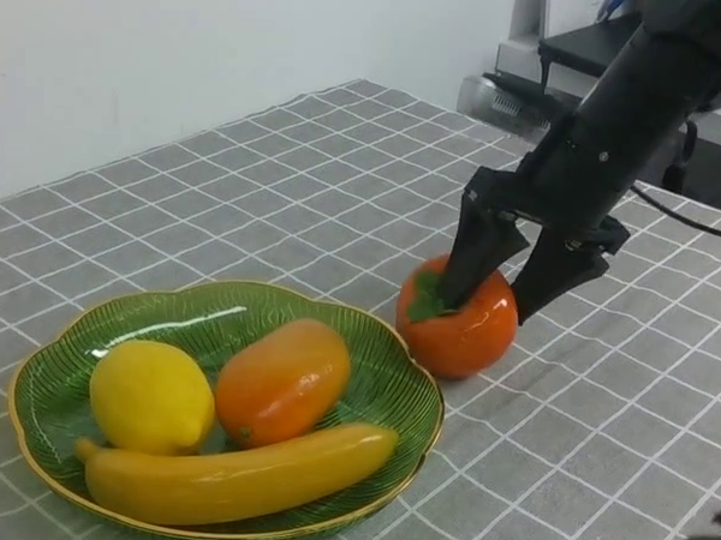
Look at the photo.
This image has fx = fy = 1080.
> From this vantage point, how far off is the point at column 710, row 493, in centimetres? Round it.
Around 67 centimetres
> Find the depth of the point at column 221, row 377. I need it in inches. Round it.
Around 25 inches
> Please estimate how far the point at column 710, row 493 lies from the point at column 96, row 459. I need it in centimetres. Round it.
Around 37 centimetres
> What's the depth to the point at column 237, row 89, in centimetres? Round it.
Around 110 centimetres
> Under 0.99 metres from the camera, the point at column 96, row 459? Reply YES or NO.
YES
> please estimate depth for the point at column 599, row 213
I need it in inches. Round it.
Around 26 inches
